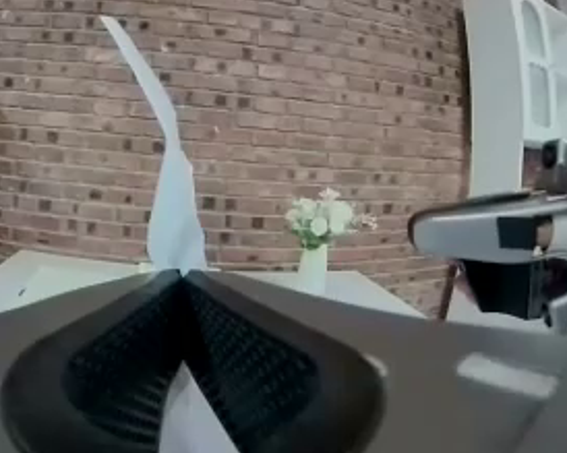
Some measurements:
<question>Find the distance between point (456, 243) and the camera. [inches] Round it. Leave out the unit.</question>
<answer>8</answer>
<question>am i right that point (292, 261) is further from camera than point (75, 36)
True or false?</question>
<answer>true</answer>
<question>Tell me the distance from the viewpoint to point (464, 276). [inches] Round it. Leave out the unit.</question>
<answer>9</answer>
<question>Point (443, 131) — depth? [inches] Round it. Leave out the unit.</question>
<answer>54</answer>
<question>Tell me the distance from the viewpoint to point (3, 183). [inches] Round it. Leave out the unit.</question>
<answer>31</answer>
<question>Judging from the image, how far is point (443, 131) from point (75, 36)? [inches] Round it. Leave out the unit.</question>
<answer>62</answer>
<question>What's the depth to point (25, 193)? [inches] Round it. Leave out the unit.</question>
<answer>32</answer>
